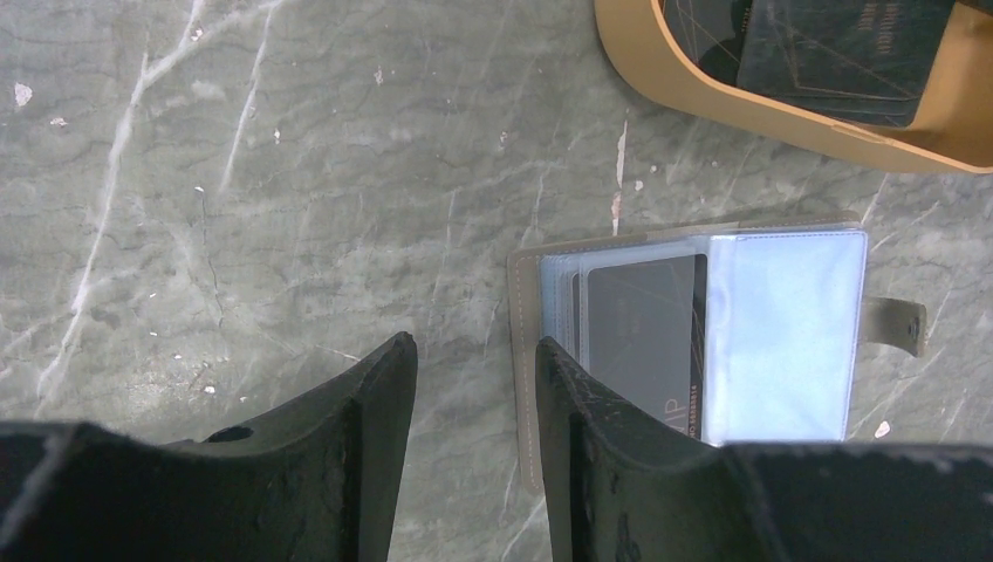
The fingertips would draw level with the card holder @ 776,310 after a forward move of 0.043 meters.
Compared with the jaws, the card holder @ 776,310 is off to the right.
